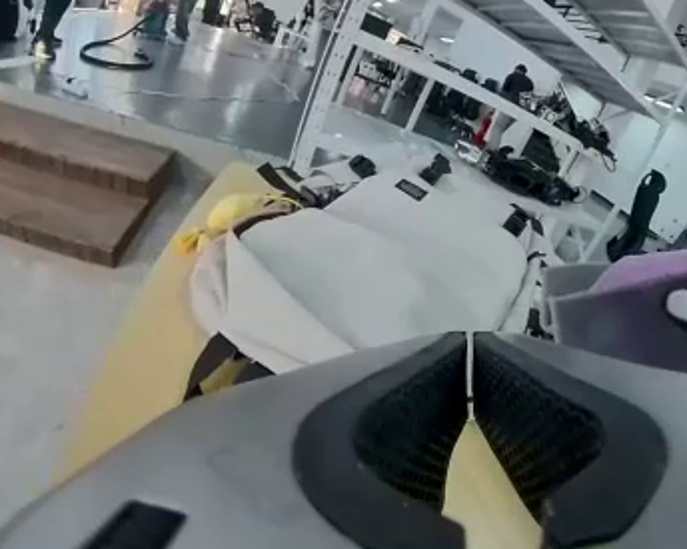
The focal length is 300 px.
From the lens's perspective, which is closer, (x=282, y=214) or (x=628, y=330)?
(x=628, y=330)

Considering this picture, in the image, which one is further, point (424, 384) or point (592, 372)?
point (424, 384)

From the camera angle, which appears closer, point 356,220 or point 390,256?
point 390,256

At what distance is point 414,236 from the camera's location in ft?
1.18

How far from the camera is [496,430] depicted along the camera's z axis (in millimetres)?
91

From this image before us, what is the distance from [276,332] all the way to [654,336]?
29.4cm

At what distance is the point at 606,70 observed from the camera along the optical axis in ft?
2.62

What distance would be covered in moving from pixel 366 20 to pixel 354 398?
44.57 inches

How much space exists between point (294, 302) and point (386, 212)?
0.19 metres

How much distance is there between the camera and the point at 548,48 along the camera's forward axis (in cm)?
105.0

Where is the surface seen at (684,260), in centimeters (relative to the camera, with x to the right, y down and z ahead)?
(27.2, 1.1, 14.9)

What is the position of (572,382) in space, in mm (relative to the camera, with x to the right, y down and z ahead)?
(51, 30, 59)

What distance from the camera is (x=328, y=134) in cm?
101.5

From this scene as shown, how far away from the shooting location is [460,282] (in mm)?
303

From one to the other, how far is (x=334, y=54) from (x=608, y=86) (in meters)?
1.60

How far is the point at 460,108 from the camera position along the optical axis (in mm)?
4281

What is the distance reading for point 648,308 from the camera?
0.17 m

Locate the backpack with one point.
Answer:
[358,266]
